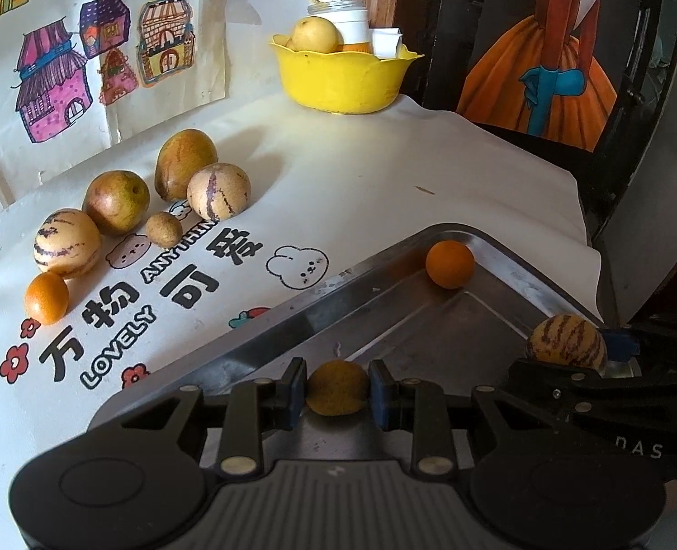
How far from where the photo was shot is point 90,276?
0.654ft

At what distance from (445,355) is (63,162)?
0.36 m

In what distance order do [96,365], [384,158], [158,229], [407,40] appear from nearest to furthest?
[96,365] → [158,229] → [384,158] → [407,40]

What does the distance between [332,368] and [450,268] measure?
0.11 meters

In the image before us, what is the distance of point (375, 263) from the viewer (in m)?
0.22

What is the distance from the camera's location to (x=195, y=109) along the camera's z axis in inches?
14.49

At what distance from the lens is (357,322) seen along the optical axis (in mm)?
199

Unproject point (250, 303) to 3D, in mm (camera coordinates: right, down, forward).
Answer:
(-54, 17, 201)

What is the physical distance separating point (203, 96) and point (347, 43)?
0.644 ft

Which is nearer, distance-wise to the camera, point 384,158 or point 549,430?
point 549,430

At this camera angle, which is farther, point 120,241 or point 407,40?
point 407,40

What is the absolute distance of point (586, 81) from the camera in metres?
0.66

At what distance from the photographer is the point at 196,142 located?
24.9cm

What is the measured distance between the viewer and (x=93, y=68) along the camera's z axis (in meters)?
0.21

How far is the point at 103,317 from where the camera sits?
17.8cm

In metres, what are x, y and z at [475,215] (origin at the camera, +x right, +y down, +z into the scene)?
(0.128, -0.056, 0.291)

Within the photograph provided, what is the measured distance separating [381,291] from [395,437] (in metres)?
0.10
